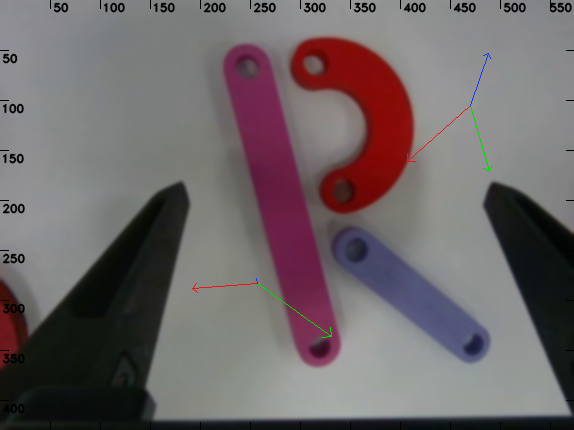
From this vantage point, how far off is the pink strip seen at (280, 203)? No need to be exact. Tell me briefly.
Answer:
15 cm from the camera.
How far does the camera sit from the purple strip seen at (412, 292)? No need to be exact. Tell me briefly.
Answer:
About 16 cm from the camera.
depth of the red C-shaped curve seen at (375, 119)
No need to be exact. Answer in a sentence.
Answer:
I'd estimate 15 cm.
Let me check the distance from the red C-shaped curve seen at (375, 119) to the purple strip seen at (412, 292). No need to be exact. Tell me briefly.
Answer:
Just about 7 cm.
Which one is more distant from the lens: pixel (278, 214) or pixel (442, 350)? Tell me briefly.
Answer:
pixel (442, 350)
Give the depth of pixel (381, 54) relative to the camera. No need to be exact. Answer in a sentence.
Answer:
Its depth is about 16 cm.
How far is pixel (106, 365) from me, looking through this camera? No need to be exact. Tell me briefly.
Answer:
7 cm from the camera.
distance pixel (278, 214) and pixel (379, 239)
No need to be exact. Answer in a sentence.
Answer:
My estimate is 5 cm.
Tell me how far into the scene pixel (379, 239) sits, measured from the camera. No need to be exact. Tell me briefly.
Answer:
Maybe 16 cm.
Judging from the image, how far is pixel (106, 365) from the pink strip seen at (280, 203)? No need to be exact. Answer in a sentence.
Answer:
I'd say 9 cm.
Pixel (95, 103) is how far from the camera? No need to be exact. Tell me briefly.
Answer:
14 cm from the camera.
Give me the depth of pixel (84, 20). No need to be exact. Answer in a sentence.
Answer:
Pixel (84, 20) sits about 14 cm away.
